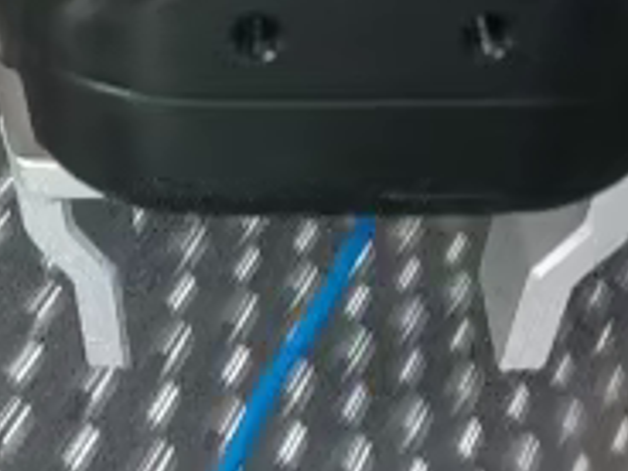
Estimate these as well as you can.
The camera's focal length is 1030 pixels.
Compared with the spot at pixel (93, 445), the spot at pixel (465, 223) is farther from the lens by 9 cm.
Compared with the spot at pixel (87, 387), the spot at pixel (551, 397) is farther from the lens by 5 cm.
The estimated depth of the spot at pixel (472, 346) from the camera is 25 cm.
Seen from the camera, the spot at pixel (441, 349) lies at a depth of 24 cm.
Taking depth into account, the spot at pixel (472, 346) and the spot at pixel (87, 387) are 10 cm apart.
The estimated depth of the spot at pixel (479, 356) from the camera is 25 cm.
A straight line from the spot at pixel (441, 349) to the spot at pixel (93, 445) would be 9 cm long.
